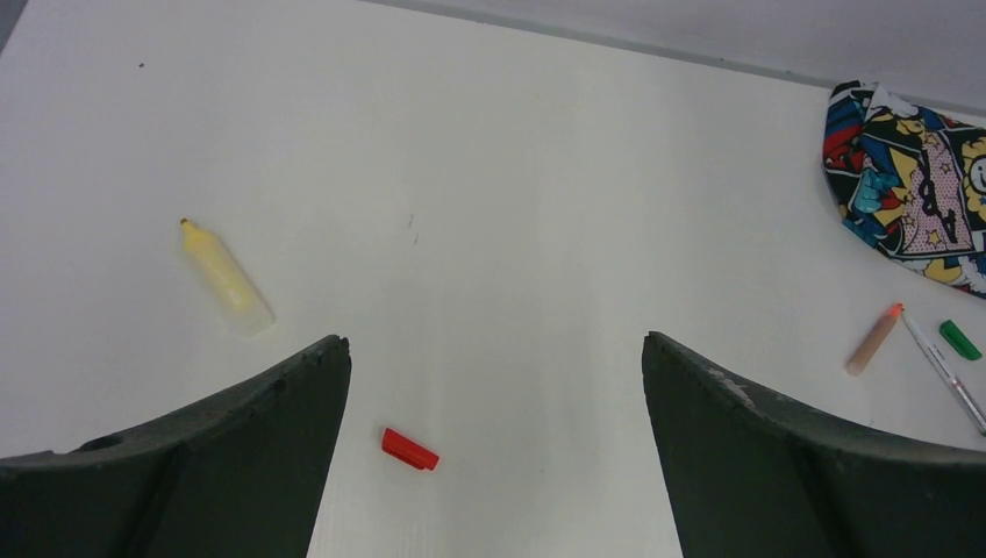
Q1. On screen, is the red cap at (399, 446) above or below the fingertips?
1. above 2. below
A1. 2.

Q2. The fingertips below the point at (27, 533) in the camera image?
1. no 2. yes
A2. 1.

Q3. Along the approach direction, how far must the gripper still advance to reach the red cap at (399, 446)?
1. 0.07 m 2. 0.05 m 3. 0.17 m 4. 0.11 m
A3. 2.

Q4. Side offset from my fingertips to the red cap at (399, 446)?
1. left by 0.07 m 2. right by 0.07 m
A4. 1.

